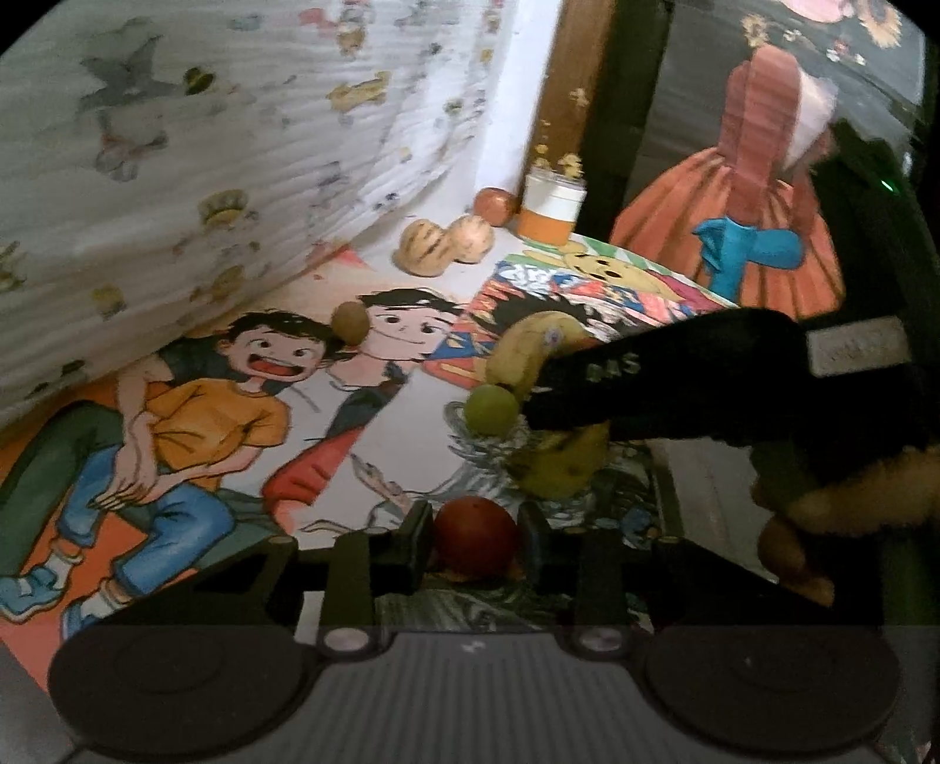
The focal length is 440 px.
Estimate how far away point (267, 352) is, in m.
0.240
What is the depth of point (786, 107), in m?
0.535
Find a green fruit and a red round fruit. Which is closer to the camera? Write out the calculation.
Green fruit: at (491, 409), depth ≈ 21.5 cm
Red round fruit: at (474, 534), depth ≈ 13.7 cm
Depths: 13.7 < 21.5
Answer: red round fruit
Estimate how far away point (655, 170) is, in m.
0.721
